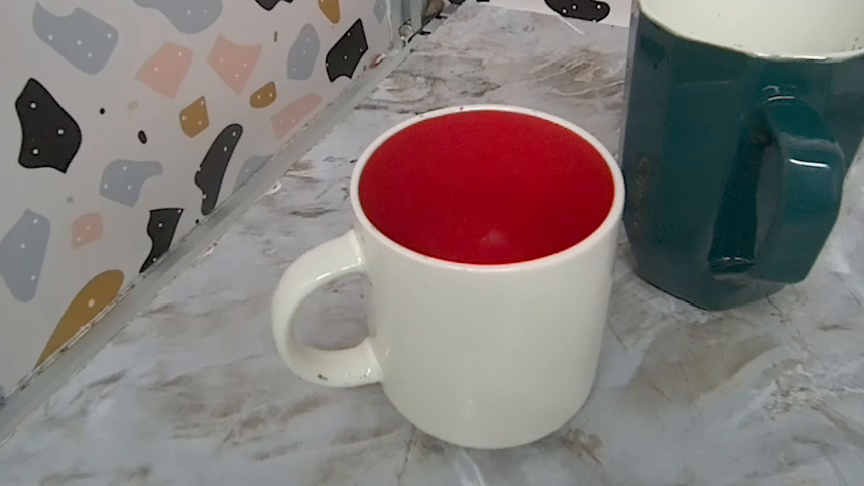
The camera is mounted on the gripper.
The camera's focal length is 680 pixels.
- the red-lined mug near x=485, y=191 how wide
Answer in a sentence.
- My estimate is 3.2 inches.
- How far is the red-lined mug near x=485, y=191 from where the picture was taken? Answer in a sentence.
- I'd estimate 9.9 inches.
